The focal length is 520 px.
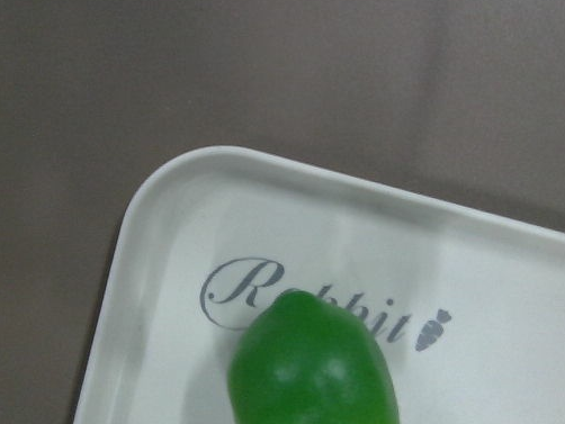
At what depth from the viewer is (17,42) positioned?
180mm

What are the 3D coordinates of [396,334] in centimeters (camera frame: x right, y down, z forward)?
(4.1, 4.4, 18.8)

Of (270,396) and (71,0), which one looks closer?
(270,396)

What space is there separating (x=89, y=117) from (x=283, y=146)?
0.225 feet

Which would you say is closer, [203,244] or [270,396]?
[270,396]

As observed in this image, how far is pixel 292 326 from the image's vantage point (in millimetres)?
152

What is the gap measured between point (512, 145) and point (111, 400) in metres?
0.168

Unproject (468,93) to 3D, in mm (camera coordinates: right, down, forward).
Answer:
(66, -42, 183)

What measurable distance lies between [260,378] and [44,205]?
3.93 inches

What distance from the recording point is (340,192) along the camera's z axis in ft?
0.587

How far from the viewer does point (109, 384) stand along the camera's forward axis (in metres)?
0.186

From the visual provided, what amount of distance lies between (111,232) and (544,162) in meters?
0.156

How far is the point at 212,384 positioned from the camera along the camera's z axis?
189mm

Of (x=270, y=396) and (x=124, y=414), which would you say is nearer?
(x=270, y=396)

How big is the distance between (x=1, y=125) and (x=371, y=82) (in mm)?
131

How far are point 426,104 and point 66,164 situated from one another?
0.128 meters

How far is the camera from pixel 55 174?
185 mm

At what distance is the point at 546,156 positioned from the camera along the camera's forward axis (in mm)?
185

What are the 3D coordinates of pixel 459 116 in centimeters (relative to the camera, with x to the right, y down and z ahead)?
(6.3, -3.4, 18.3)

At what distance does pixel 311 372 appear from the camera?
0.466 feet

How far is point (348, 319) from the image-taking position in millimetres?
158
